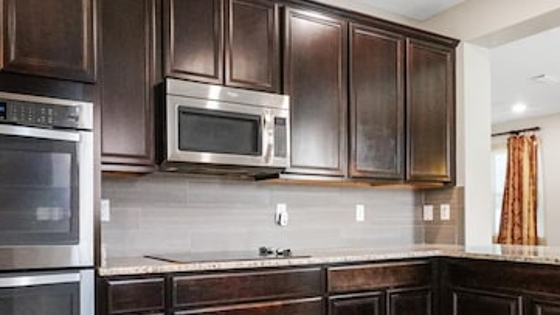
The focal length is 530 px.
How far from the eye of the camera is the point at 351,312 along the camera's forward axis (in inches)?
116

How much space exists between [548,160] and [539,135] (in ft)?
1.34

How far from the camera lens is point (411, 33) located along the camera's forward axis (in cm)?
384

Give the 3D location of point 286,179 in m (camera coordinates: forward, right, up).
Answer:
(3.28, 0.03, -0.14)

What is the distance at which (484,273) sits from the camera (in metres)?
3.18

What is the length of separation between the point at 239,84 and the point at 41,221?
1358mm

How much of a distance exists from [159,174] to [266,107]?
0.72 meters

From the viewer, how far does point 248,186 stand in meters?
3.40

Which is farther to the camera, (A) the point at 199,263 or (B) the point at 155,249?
(B) the point at 155,249

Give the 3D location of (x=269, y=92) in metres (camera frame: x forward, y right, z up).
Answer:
(3.08, -0.07, 0.37)

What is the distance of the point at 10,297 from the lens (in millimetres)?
1933

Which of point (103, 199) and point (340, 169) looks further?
point (340, 169)

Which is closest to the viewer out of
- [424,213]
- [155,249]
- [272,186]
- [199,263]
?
[199,263]

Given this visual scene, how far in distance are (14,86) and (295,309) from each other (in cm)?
171

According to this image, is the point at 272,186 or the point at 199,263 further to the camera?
the point at 272,186

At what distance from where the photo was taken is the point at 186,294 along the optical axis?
2372 millimetres

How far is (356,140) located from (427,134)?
68 cm

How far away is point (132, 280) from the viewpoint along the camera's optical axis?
87.8 inches

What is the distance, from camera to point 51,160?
206cm

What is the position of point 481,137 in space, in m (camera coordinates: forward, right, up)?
(4.15, 1.49, 0.15)

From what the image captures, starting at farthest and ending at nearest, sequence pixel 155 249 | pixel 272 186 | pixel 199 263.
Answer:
pixel 272 186
pixel 155 249
pixel 199 263

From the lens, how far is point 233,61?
9.69 feet

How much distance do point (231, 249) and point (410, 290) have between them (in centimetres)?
111
